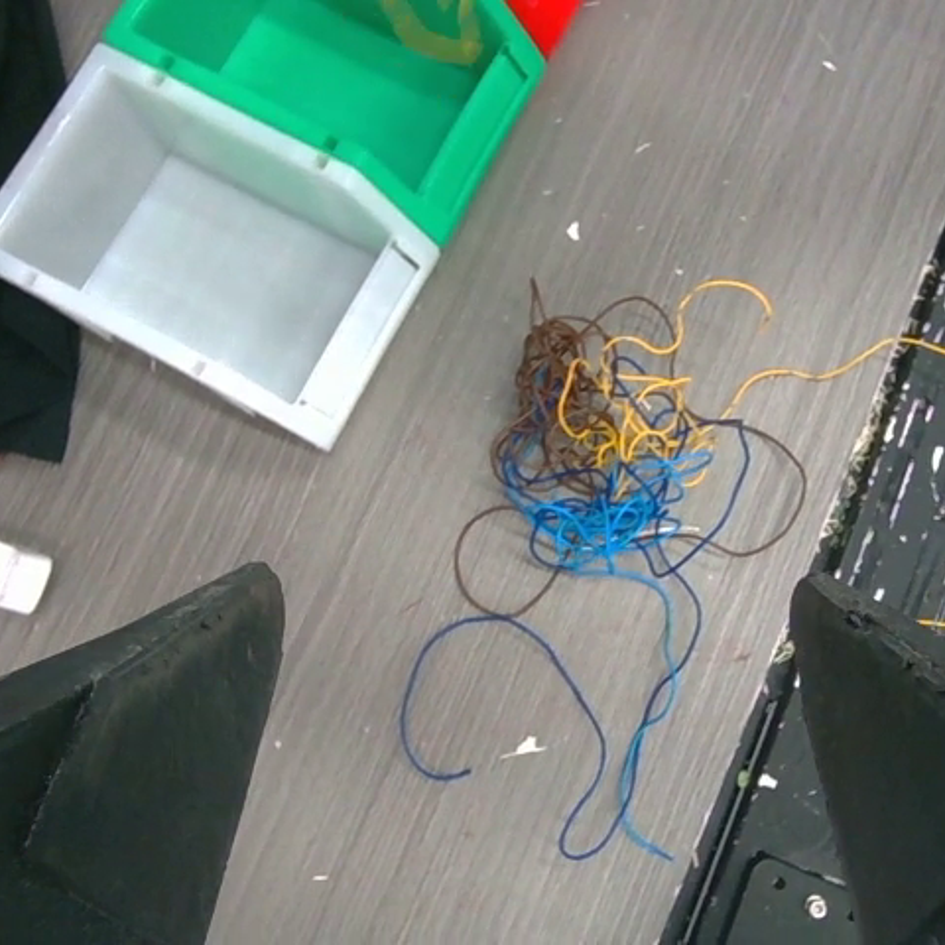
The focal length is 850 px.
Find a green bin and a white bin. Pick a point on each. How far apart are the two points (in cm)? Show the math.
Green bin: pixel (392, 79), depth ≈ 48.4 cm
White bin: pixel (180, 225), depth ≈ 46.8 cm
Gap in the image plane ≈ 14.4 cm
Depth gap = 48.4 − 46.8 = 1.6 cm
Straight-line distance = √(gap in the image plane² + depth gap²) = √(14.4² + 1.6²) = 14.5 cm
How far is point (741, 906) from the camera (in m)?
0.424
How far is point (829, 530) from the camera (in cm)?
45.9
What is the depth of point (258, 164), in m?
0.420
